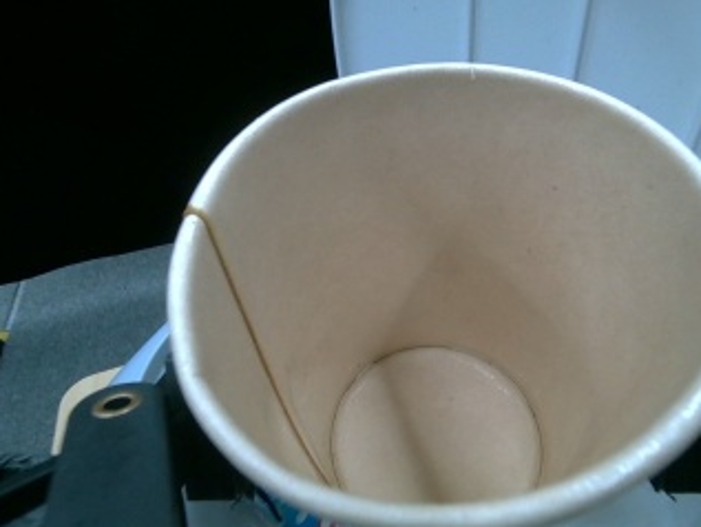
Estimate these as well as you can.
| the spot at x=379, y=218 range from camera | 4.9 in |
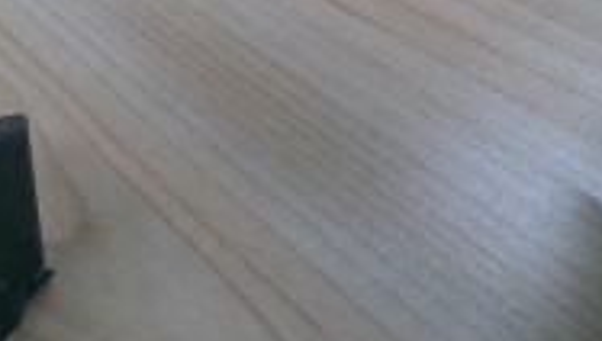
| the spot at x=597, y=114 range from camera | 4.4 in |
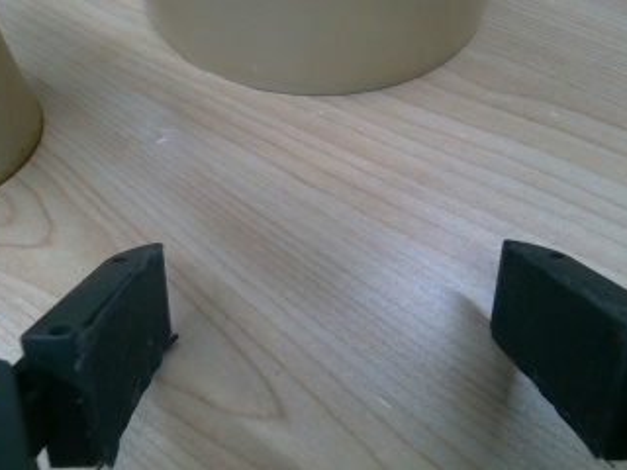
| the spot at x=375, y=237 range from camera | 4.5 in |
